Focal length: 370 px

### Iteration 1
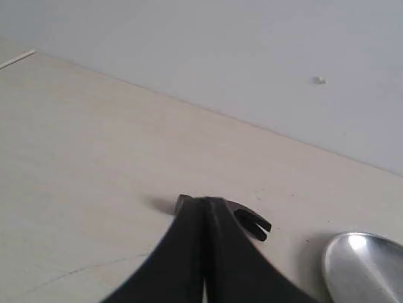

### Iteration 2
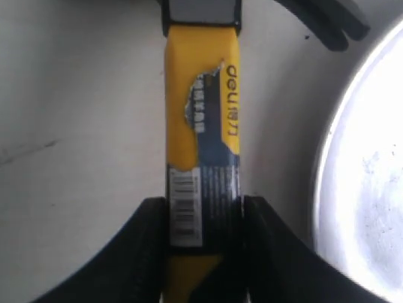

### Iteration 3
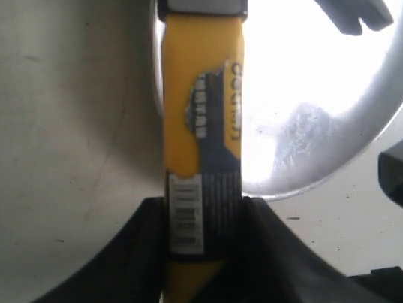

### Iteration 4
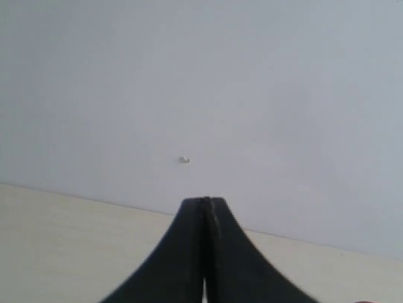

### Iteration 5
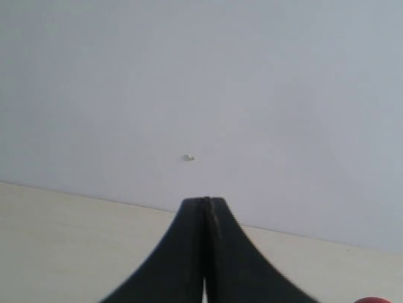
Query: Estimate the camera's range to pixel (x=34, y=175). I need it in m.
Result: 0.685
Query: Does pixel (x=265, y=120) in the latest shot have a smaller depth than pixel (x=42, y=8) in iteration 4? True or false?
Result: false
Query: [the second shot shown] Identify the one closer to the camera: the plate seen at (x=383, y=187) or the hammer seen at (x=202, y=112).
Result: hammer
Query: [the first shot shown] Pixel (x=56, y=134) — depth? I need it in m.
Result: 0.479
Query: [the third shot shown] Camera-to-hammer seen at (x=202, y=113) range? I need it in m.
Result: 0.091
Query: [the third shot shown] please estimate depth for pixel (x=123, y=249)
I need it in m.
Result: 0.086
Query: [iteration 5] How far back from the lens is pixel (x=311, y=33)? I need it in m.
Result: 0.628
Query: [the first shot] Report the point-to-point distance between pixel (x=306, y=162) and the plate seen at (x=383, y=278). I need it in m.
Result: 0.233
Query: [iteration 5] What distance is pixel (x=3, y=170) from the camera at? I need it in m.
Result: 0.674
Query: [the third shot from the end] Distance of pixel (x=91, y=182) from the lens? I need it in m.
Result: 0.163
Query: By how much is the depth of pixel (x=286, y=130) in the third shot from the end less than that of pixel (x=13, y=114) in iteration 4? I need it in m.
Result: 0.417
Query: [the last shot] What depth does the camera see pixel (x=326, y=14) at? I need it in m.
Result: 0.617
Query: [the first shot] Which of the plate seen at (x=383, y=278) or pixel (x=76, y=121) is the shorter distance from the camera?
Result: plate seen at (x=383, y=278)
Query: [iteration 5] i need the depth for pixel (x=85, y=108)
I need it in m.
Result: 0.641
